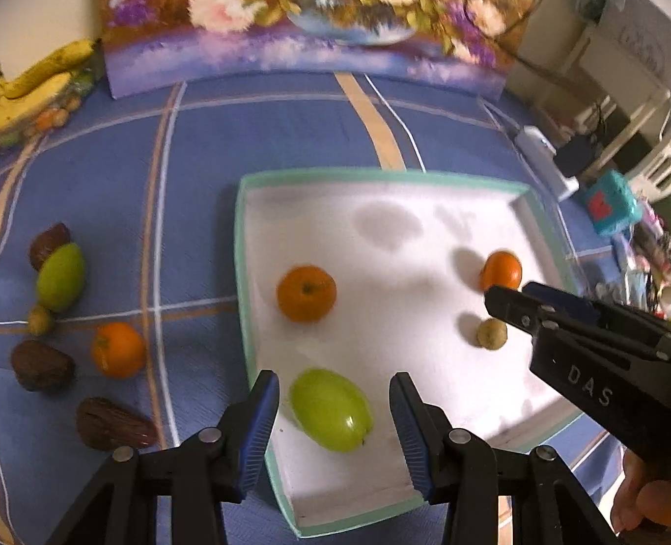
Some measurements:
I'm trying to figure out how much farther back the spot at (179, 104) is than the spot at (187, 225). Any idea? roughly 5.7 centimetres
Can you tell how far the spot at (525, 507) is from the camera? roughly 4.6 centimetres
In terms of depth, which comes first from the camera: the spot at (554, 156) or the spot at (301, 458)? the spot at (301, 458)
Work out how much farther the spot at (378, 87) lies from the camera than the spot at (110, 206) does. roughly 13.7 centimetres
